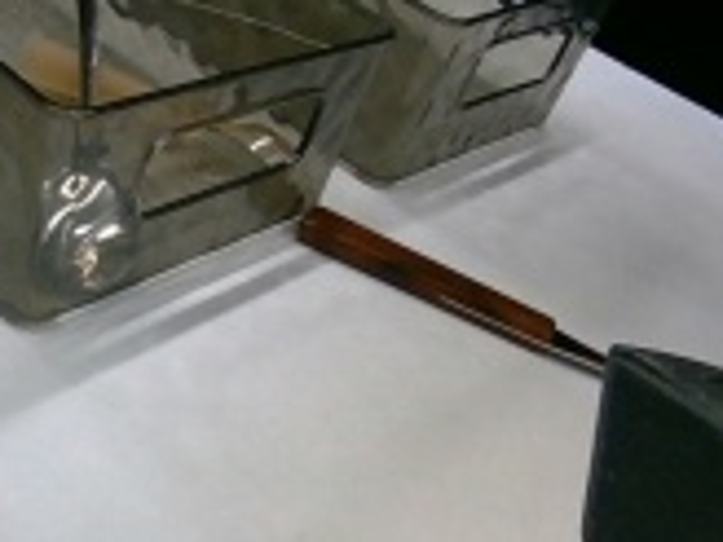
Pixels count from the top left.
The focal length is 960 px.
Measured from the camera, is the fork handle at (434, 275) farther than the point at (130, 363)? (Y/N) Y
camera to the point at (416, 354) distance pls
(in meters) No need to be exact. The depth is 0.34 meters.
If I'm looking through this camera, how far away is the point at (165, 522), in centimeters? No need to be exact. 24 centimeters from the camera.
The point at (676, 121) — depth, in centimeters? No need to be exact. Somewhere near 59 centimeters.
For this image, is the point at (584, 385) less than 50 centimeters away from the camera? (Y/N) Y
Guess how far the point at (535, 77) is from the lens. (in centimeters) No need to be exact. Maybe 47 centimeters.
